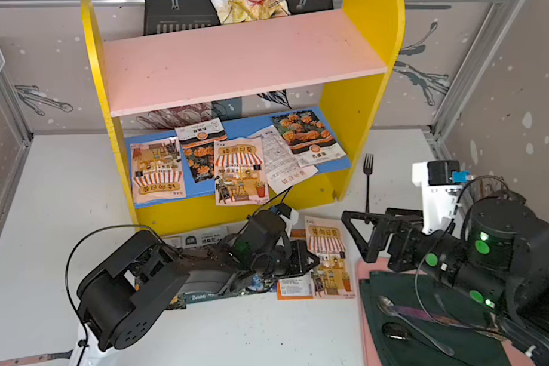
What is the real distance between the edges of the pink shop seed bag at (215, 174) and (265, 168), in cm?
11.2
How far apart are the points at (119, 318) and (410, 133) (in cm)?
101.5
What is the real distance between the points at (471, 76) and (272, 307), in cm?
78.2
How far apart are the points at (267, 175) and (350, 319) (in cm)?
34.1
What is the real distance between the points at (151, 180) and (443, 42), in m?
0.817
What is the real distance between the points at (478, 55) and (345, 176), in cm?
45.8
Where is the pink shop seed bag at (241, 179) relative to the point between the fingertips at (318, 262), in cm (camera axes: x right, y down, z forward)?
-16.1, -17.3, 3.1
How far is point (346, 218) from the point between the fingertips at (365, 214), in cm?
5.2
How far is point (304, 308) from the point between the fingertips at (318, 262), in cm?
10.1
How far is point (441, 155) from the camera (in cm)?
122.5
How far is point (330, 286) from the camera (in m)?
0.906
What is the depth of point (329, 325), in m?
0.884
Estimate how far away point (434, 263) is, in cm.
52.1
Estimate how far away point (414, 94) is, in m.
1.219
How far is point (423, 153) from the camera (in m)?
1.197
